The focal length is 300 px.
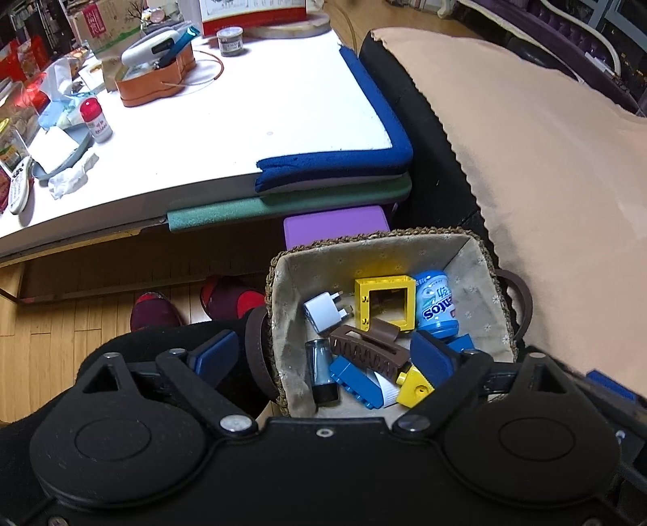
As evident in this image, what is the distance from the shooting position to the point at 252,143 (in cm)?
37.0

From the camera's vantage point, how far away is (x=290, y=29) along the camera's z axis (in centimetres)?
51.6

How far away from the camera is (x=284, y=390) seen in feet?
0.732

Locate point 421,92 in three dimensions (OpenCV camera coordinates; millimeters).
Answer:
(133, -240, 360)

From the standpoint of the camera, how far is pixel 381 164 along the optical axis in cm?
37.0

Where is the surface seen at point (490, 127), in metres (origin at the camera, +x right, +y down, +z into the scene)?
(0.209, -0.174, 0.317)

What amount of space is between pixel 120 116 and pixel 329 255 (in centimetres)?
46.3

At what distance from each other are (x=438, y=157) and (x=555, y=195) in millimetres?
157

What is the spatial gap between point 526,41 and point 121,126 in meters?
1.588

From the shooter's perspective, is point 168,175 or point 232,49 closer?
point 168,175

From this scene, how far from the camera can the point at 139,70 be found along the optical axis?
1.268 ft

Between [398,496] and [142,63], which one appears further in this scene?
[142,63]

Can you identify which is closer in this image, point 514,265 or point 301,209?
point 514,265

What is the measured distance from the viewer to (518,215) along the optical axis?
0.873ft

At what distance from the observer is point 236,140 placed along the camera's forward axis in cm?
37.3

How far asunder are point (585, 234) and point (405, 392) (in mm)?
263

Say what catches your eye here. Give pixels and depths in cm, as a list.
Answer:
- yellow frame block (384, 302): 32.7 cm
- woven basket (491, 259): 28.5 cm
- white plug adapter (324, 314): 30.5 cm
- blue brick (356, 378): 26.7 cm
- brown hair clip (370, 350): 26.6 cm

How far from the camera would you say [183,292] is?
565 mm
